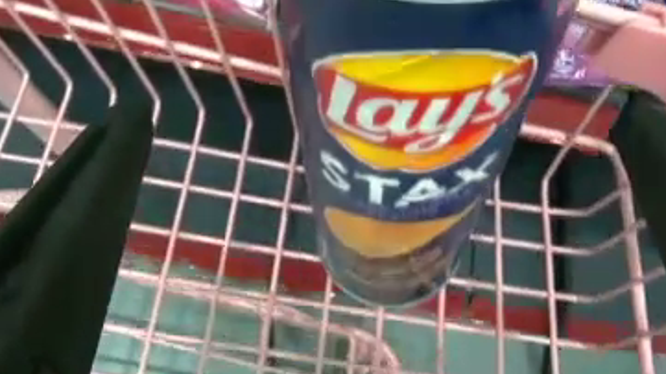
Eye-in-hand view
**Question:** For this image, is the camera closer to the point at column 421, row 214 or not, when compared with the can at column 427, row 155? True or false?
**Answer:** False

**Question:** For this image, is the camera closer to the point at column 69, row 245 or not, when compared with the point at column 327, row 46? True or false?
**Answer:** True

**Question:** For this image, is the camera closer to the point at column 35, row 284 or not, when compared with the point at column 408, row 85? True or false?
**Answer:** True

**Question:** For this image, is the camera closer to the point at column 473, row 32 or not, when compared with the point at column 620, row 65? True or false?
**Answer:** True

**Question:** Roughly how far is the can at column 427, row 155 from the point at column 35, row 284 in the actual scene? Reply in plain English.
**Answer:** I'd say 8.9 centimetres.

